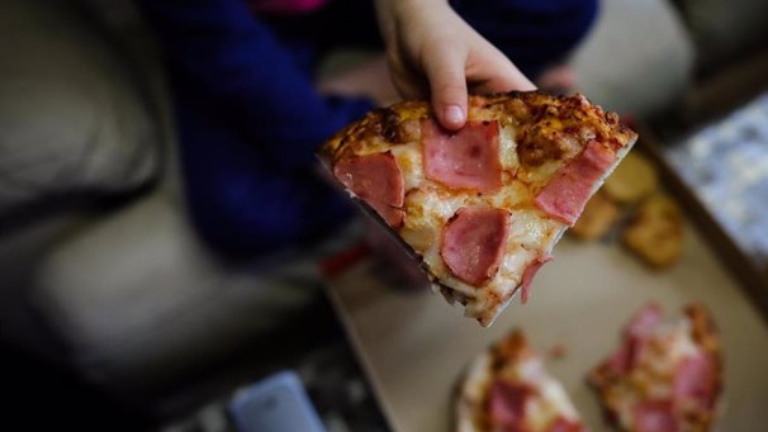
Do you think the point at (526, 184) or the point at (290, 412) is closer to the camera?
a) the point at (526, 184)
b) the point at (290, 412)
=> a
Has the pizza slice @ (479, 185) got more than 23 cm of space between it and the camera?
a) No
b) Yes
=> b
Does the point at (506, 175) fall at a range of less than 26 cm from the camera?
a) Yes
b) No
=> b
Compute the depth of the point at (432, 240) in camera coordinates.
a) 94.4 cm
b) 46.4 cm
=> b
